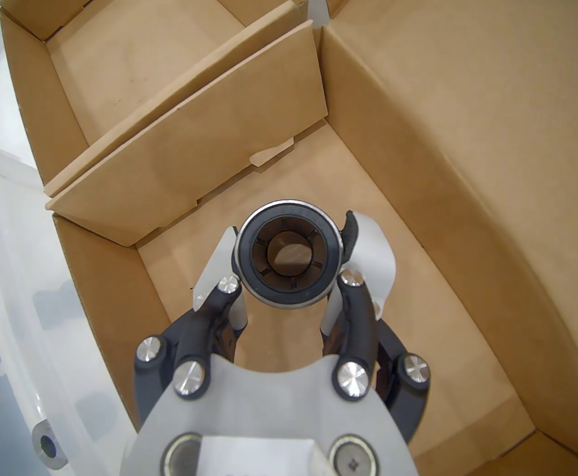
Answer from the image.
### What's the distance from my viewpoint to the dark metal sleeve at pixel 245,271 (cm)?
10.1 centimeters

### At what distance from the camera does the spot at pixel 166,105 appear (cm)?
12.5 centimeters

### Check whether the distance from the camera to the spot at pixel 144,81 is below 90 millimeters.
no

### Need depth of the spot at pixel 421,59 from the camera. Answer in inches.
3.5 inches

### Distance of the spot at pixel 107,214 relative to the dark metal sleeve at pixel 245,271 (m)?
0.123 meters

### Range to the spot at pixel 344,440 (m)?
0.049 meters

